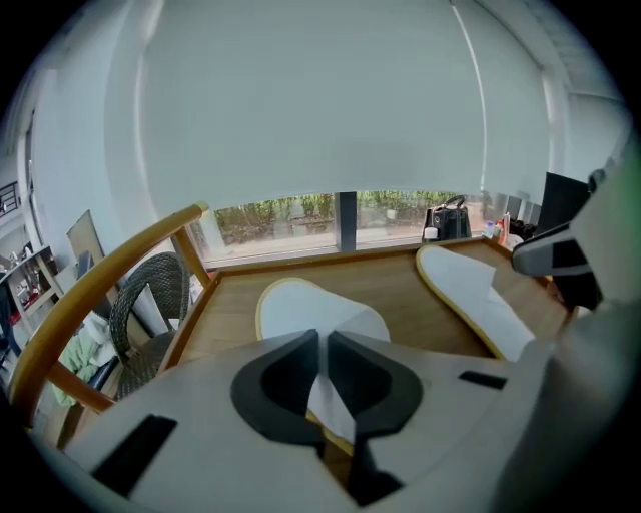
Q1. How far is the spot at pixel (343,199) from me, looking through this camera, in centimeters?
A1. about 63 cm

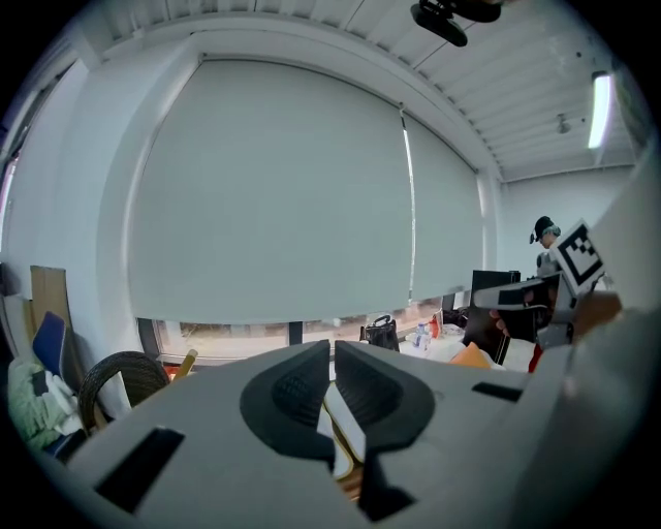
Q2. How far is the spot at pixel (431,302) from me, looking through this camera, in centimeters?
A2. about 163 cm

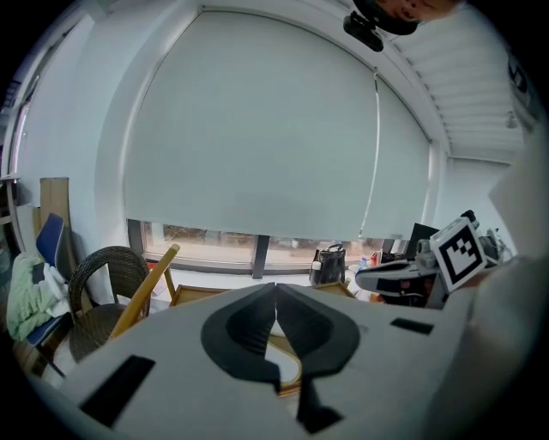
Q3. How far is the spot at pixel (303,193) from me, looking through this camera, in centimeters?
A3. about 79 cm

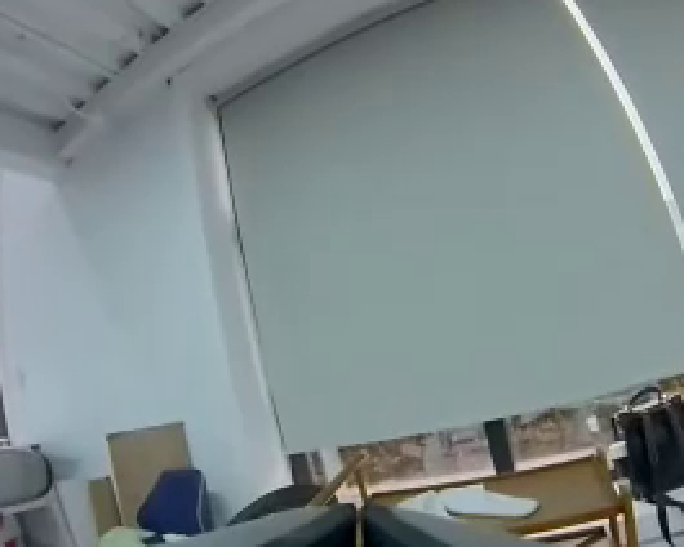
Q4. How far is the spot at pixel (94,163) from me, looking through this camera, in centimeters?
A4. about 218 cm

